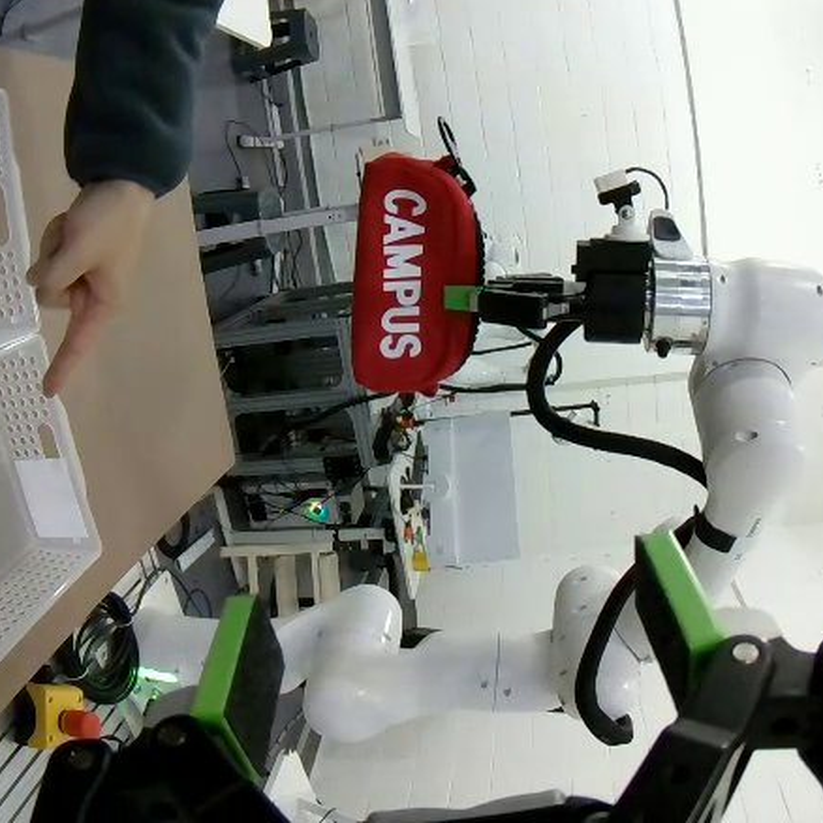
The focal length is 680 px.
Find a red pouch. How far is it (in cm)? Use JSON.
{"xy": [419, 232], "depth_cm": 56.8}
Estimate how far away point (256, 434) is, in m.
2.94
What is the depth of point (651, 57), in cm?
369.0
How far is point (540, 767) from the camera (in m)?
2.56
